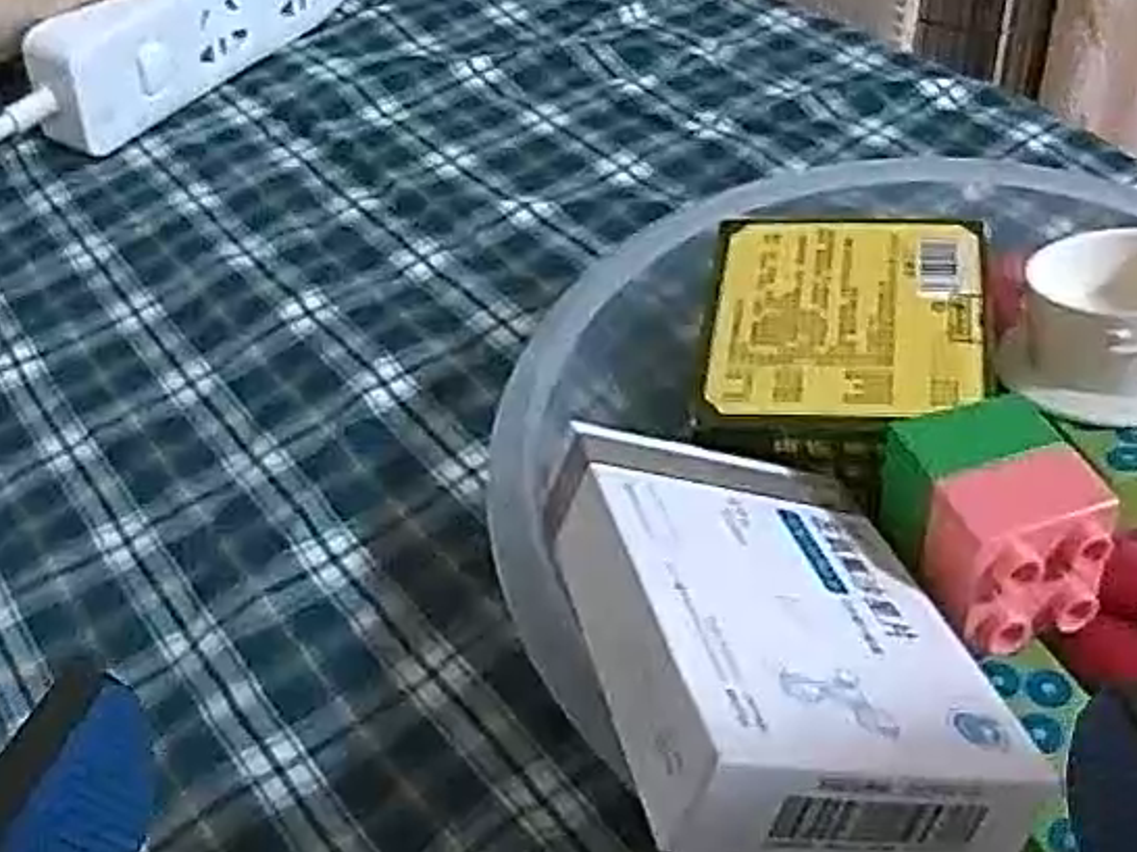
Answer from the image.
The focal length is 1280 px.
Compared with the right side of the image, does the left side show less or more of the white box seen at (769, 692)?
Less

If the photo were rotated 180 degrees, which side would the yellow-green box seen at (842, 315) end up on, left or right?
Left

